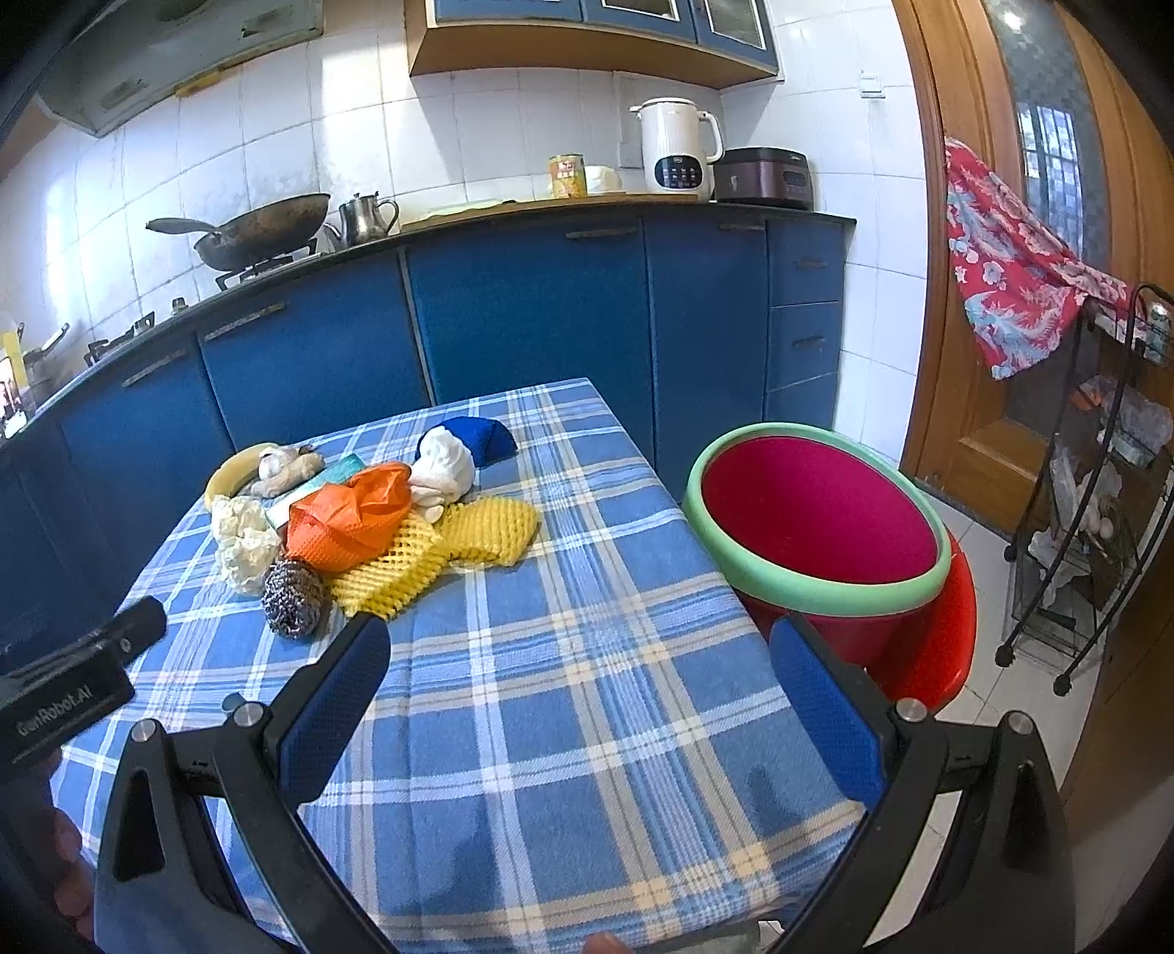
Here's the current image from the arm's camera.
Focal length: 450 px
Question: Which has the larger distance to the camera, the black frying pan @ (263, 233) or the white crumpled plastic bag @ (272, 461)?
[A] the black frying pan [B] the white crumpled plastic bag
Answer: A

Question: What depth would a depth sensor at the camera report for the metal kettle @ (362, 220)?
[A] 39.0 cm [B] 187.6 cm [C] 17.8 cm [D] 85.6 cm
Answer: D

